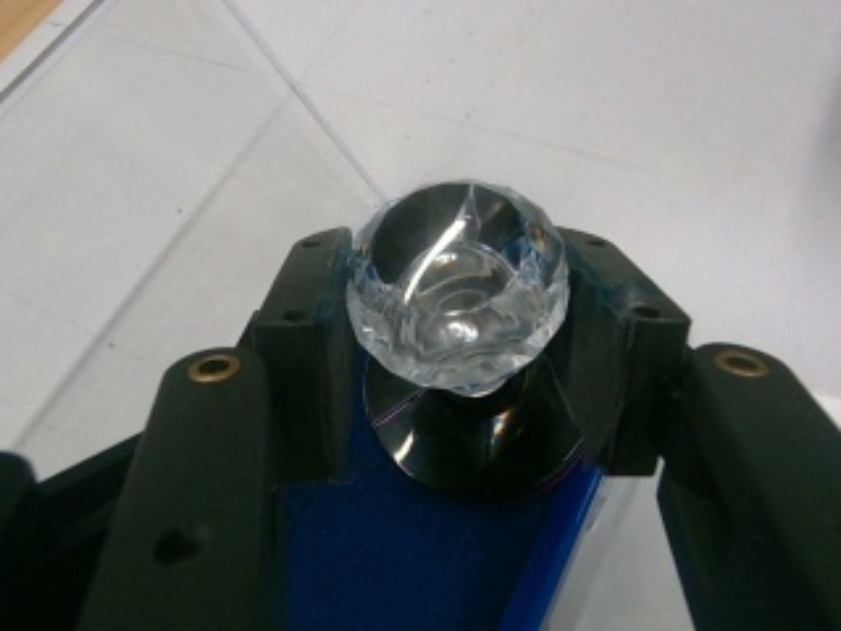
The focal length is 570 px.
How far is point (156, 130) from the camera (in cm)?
22.5
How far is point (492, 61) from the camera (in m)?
0.209
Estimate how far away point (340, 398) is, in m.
0.088
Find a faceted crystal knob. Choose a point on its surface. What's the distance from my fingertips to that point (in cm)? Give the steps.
Where the fingertips would meet: pixel (446, 291), depth ~ 10.8 cm
Faceted crystal knob: pixel (455, 290), depth ~ 9.4 cm
Ahead = object depth - fingertip depth = 9.4 - 10.8 = -1.4 cm
Right of the fingertips ~ 0.1 cm
Down from the fingertips ~ 0.0 cm
Straight-line distance = sqrt(ahead**2 + right**2 + down**2) = sqrt((-1.4)**2 + 0.1**2 + 0.0**2) = 1.4 cm
